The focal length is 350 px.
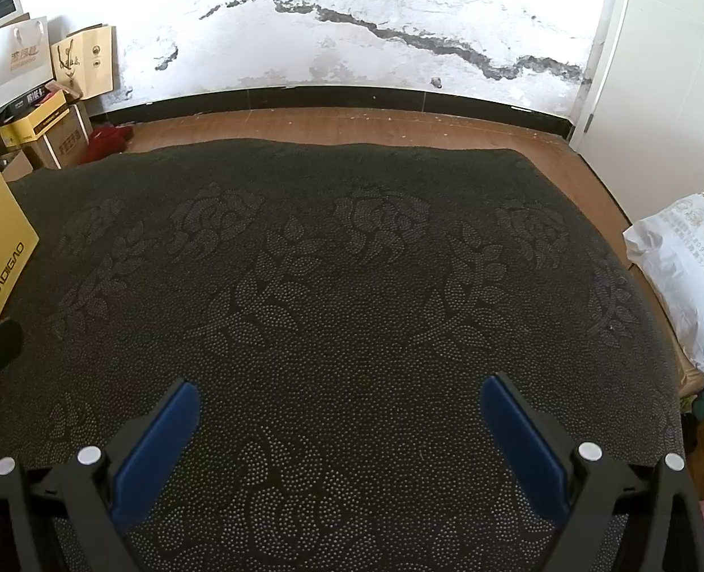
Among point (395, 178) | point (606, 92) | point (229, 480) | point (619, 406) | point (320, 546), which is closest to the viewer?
point (320, 546)

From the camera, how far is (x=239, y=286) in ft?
0.868

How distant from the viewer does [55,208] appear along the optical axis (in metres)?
0.323

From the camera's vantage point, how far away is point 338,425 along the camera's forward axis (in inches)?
8.05

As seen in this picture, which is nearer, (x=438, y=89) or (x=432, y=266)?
(x=432, y=266)

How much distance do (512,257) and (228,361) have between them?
0.846ft

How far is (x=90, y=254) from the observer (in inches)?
10.96

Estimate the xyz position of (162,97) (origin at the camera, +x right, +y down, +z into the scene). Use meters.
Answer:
(-0.888, -0.893, 1.289)

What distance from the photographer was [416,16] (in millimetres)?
1088

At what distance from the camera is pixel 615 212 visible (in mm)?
1123

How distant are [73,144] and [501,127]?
197.7cm

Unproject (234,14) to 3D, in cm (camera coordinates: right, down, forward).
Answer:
(-46.9, -111.1, 103.6)

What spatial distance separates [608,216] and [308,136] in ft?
4.082

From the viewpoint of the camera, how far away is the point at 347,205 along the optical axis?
0.327 m

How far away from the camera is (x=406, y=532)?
6.46 inches

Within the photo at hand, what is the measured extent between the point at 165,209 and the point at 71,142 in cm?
136.7

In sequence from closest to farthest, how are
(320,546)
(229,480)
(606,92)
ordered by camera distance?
1. (320,546)
2. (229,480)
3. (606,92)

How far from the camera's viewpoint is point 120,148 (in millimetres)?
1195

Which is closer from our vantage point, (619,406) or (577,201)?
(619,406)

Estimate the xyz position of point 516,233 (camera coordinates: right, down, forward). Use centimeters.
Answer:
(16.7, -5.3, 32.1)

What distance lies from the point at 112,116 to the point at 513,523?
2.019 metres

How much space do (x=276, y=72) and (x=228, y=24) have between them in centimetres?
31.9

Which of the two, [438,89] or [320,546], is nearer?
[320,546]
